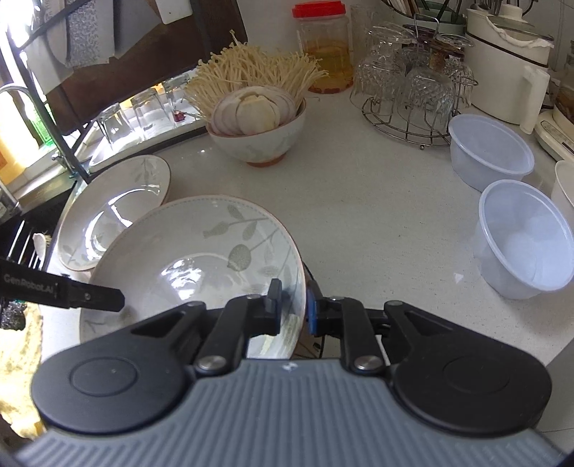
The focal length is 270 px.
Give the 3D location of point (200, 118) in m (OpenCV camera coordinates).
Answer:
(-0.148, -0.169, 0.390)

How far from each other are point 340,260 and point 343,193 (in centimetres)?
7.9

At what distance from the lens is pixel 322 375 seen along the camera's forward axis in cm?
5.2

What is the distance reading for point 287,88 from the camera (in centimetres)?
27.0

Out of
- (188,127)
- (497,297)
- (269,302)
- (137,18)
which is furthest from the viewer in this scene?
(188,127)

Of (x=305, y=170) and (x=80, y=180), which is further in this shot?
(x=80, y=180)

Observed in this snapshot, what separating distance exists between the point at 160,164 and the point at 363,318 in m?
0.310

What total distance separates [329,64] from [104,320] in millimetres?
465

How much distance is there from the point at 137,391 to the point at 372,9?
57.7 centimetres

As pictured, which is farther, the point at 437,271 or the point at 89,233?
the point at 89,233

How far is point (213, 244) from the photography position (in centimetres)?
19.2

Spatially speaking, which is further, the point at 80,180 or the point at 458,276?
the point at 80,180

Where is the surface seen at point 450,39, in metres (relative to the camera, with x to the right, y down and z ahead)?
(0.225, -0.259, 0.258)

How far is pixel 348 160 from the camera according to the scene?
0.303 meters

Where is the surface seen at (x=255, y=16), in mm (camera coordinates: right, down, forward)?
(-65, -380, 379)

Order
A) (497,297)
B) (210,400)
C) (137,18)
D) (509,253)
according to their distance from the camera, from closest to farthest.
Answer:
(210,400), (497,297), (509,253), (137,18)

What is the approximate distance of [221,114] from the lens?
0.785ft

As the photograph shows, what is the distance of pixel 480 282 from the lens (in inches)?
7.32

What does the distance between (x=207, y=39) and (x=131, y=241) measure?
0.279 m

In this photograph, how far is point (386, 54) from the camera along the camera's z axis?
0.258 m

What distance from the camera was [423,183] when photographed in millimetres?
265

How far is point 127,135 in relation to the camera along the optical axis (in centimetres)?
41.3

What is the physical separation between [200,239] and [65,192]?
437 mm
